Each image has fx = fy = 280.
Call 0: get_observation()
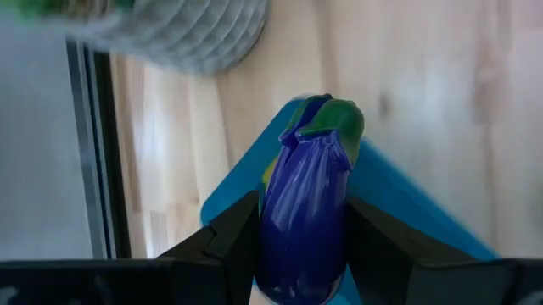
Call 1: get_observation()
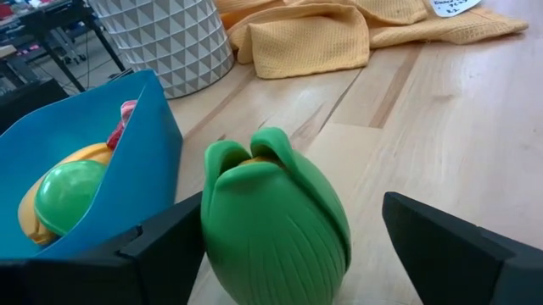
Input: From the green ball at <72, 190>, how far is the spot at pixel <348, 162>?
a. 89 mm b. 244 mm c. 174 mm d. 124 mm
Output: c
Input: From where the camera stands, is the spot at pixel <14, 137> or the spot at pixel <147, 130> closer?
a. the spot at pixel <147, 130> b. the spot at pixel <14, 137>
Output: a
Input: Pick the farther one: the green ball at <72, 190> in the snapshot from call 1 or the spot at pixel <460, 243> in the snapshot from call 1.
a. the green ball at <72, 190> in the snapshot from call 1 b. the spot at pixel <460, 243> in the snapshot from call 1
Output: a
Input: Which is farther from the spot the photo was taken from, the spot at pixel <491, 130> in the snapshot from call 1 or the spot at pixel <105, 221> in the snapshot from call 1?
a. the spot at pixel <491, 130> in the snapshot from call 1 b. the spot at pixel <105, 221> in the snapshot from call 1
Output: a
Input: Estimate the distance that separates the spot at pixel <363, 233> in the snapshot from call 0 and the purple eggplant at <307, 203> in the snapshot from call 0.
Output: 18 mm
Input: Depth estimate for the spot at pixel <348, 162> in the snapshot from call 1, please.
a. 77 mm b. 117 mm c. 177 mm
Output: c
